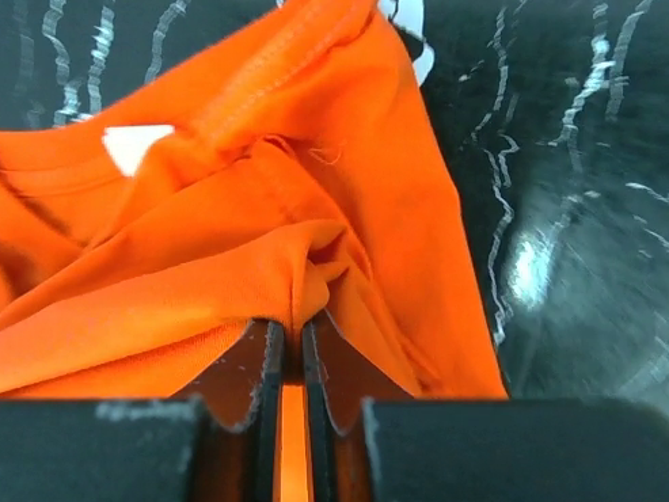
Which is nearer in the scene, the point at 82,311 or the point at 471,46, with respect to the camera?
the point at 82,311

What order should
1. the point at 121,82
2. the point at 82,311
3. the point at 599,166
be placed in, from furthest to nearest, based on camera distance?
the point at 121,82, the point at 599,166, the point at 82,311

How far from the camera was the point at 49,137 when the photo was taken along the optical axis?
0.697 feet

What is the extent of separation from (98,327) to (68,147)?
99mm

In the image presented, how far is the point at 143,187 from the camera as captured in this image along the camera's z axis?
0.19 metres

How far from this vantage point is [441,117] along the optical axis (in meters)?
0.18

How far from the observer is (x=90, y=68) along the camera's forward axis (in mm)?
212

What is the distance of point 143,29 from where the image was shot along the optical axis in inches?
7.98

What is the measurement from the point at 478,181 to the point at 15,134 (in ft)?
0.62

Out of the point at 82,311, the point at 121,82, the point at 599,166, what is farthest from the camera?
the point at 121,82

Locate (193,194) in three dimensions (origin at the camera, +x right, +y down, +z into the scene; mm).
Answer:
(-50, -20, 186)

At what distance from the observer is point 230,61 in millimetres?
183

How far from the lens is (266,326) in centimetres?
11.6

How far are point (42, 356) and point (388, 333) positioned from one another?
103mm

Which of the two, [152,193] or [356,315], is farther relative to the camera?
[152,193]

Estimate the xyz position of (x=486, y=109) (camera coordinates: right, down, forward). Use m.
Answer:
(0.050, -0.047, 0.178)

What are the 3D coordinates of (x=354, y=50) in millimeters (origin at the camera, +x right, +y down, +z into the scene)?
(6, -62, 163)

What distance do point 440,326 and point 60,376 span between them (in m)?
0.12

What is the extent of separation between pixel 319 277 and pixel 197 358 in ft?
0.13

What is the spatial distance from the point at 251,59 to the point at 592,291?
0.448 feet

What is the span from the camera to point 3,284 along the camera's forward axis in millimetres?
217

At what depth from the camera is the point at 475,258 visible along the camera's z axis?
0.617ft

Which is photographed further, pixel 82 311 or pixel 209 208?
pixel 209 208
